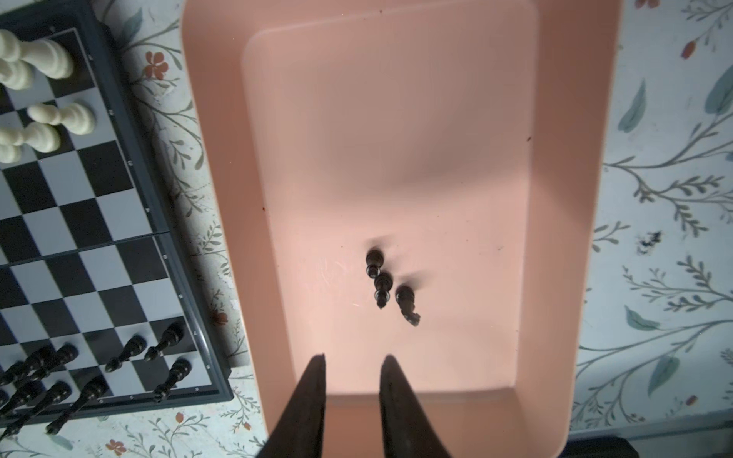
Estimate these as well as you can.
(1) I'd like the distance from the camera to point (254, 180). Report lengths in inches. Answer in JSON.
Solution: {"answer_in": 6.3}
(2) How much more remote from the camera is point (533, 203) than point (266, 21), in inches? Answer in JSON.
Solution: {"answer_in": 1.0}
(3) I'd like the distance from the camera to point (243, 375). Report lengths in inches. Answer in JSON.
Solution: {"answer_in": 8.3}
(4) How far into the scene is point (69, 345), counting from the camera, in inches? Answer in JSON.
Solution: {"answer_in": 7.1}
